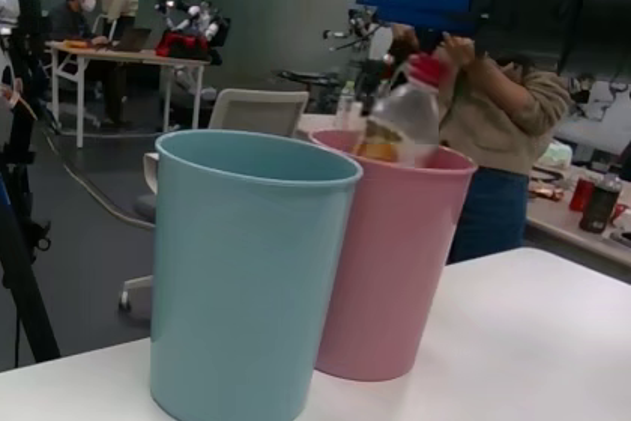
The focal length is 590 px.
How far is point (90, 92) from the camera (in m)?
4.716
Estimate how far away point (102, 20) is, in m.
4.288
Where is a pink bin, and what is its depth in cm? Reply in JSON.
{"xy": [398, 236], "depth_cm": 48.2}
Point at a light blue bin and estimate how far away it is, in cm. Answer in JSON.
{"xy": [247, 253], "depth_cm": 37.8}
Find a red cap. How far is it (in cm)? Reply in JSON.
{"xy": [427, 69], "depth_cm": 52.1}
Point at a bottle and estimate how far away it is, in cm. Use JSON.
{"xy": [409, 124], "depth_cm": 50.9}
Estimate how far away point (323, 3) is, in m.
5.760
